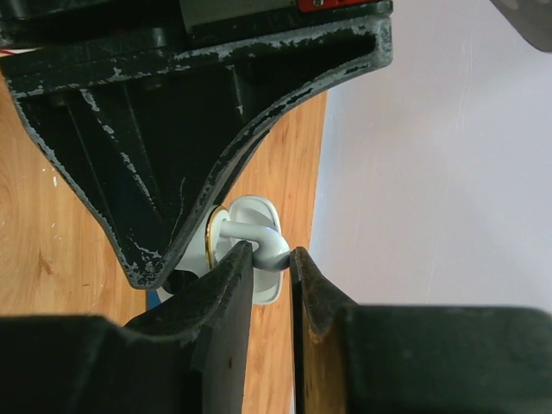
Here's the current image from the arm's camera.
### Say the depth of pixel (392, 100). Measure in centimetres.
About 66.2 cm.

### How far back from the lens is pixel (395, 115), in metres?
Roughly 0.660 m.

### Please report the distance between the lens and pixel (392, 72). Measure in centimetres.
Pixel (392, 72) sits about 65.8 cm away.

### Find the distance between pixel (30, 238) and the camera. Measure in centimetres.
The depth is 31.1 cm.

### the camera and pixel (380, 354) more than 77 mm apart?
No

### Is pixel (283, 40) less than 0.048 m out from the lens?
No

